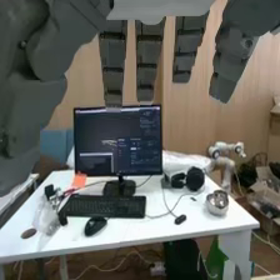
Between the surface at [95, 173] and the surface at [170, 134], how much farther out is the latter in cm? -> 161
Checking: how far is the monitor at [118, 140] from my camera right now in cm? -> 105
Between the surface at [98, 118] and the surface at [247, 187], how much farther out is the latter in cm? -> 177
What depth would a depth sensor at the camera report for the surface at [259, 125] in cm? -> 298
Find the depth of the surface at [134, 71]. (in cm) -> 266
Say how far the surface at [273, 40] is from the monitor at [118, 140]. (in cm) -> 321
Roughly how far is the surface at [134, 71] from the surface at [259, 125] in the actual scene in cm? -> 228
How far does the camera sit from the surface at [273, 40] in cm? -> 285
